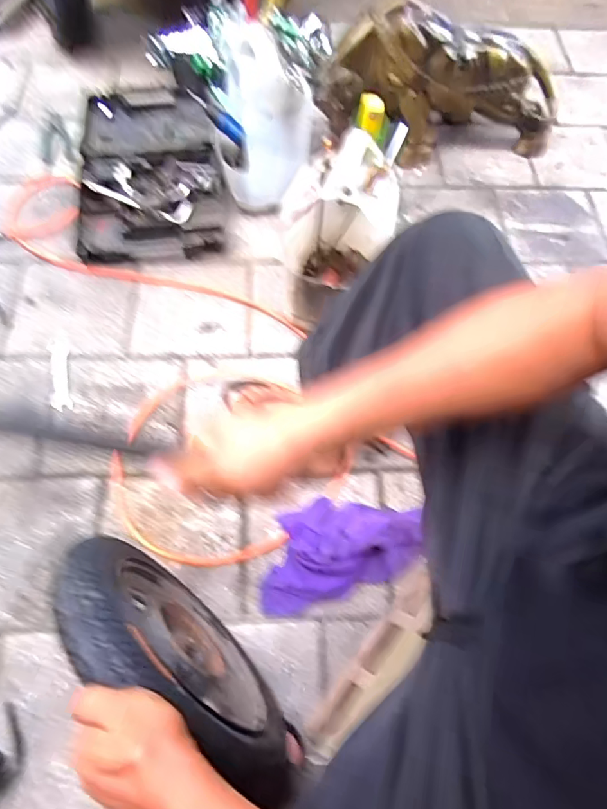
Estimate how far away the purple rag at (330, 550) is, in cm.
81.3
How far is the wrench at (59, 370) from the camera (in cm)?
93.4
